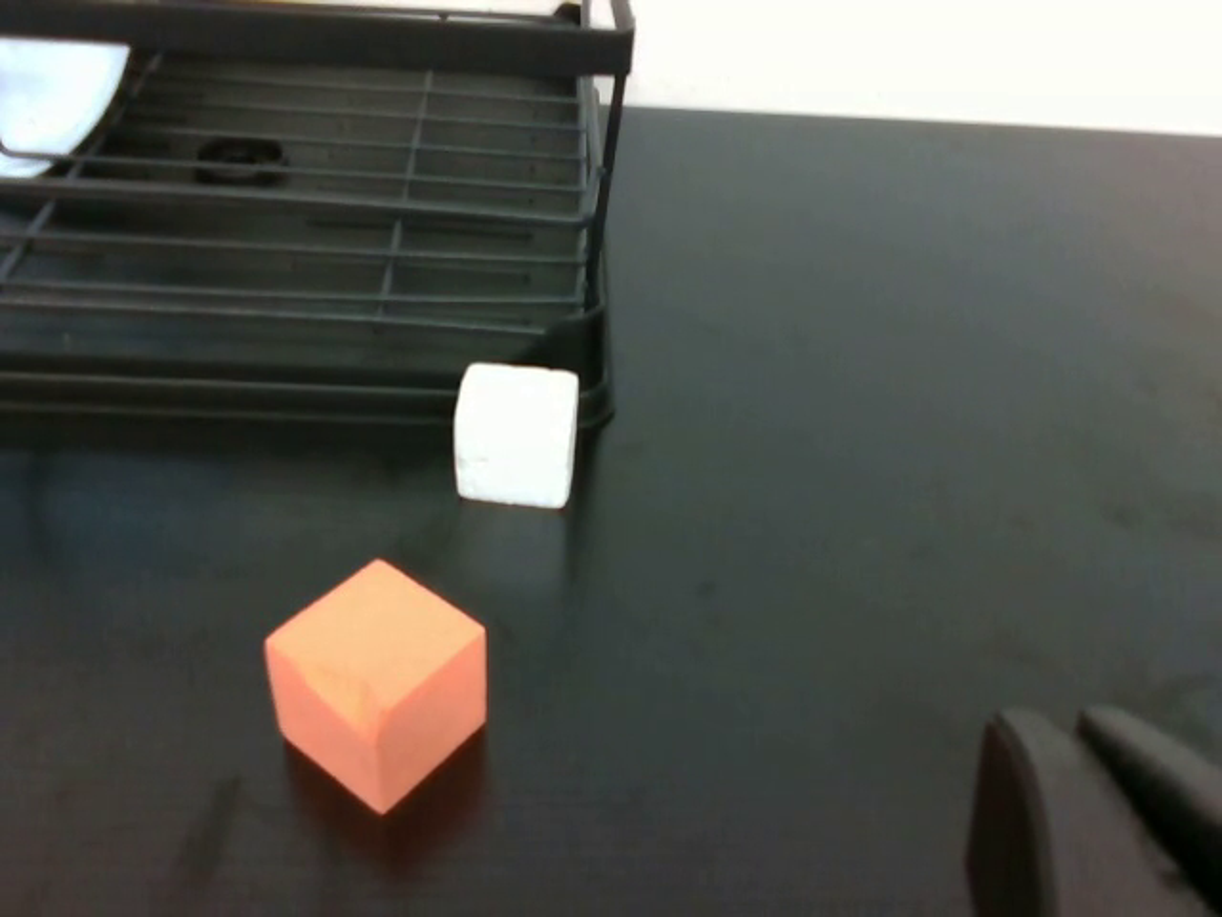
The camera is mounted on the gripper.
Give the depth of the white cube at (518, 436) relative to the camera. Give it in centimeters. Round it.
Its depth is about 38 centimeters.
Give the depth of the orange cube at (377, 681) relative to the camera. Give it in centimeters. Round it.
Its depth is about 28 centimeters.
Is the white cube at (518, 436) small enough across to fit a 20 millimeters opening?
no
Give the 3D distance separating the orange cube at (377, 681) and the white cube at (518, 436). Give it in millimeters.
It comes to 124 millimeters.
